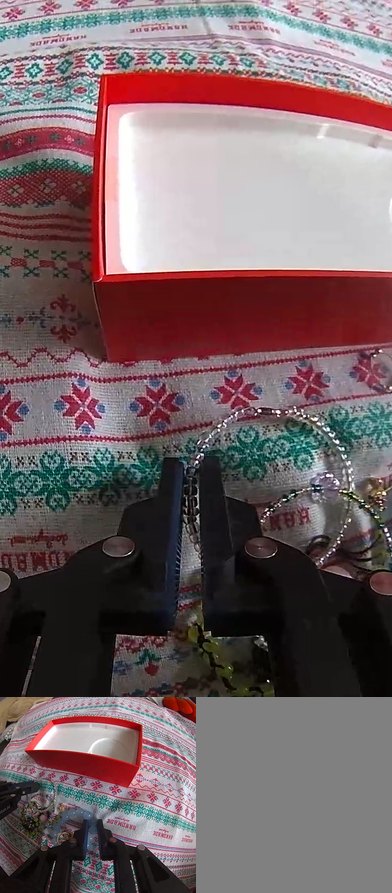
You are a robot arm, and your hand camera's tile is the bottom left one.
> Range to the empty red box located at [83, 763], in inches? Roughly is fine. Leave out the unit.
4
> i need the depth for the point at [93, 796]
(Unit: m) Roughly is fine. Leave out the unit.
0.13
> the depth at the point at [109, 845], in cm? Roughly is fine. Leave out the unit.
7
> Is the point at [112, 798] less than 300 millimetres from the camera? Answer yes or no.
yes
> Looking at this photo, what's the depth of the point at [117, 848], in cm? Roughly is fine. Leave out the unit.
6
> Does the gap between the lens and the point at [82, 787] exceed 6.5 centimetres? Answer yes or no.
yes
